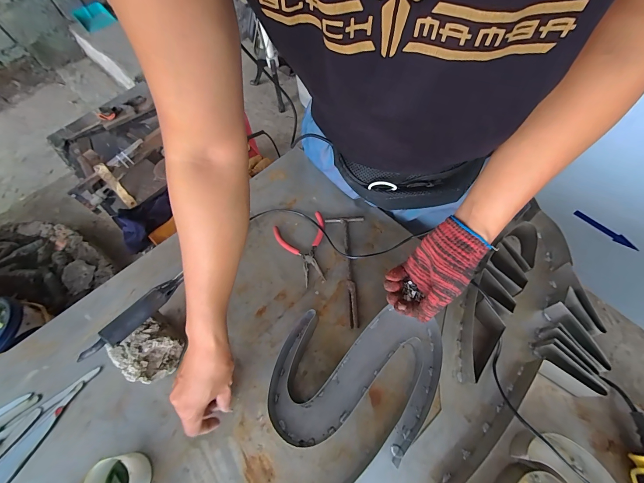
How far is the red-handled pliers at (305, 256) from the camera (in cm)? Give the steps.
Edges: (303, 213), (305, 288)
Physical size across the view ≈ 14.6 cm
Apparent size = √((305 − 303)² + (288 − 213)²) = 75 px
Focal length ≈ 290 px
Distance from the camera = focal length × physical size / apparent size = 290 × 14.6 / 75 = 56.5 cm
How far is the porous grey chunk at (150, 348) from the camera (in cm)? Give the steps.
Edges: (120, 371), (180, 332)
Physical size across the view ≈ 11.4 cm
Apparent size = √((180 − 120)² + (371 − 332)²) = 72 px
Distance from the camera = focal length × physical size / apparent size = 290 × 11.4 / 72 = 45.9 cm
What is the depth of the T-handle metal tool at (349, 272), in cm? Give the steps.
Edges: (351, 216), (351, 328)
Physical size across the view ≈ 21.1 cm
Apparent size = 328 − 216 = 112 px
Distance from the camera = focal length × physical size / apparent size = 290 × 21.1 / 112 = 54.6 cm
